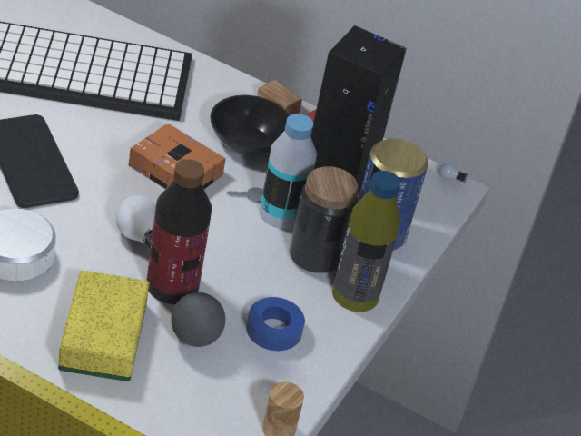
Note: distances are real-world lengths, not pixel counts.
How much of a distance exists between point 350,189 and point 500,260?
81.1cm

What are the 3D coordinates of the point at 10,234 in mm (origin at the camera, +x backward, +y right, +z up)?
(-1529, -299, -18)

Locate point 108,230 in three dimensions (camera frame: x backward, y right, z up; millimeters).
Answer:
(-1609, -205, -14)

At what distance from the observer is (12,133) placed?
1.692 meters

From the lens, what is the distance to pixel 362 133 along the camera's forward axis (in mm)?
1637

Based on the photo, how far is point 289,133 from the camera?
5.188 feet

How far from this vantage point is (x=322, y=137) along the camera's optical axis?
65.70 inches

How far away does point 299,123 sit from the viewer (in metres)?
1.581

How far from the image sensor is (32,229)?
1.541 metres

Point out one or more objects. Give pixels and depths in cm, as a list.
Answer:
- key (250, 194): 168.6 cm

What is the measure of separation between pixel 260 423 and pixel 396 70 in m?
0.445

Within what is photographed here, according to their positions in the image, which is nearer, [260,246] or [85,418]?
[85,418]

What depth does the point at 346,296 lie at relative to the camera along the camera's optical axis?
156.5 cm

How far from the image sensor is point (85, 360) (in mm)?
1433

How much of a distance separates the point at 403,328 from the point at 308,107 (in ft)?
2.508

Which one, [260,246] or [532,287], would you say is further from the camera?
[532,287]

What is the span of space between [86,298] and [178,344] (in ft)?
0.353
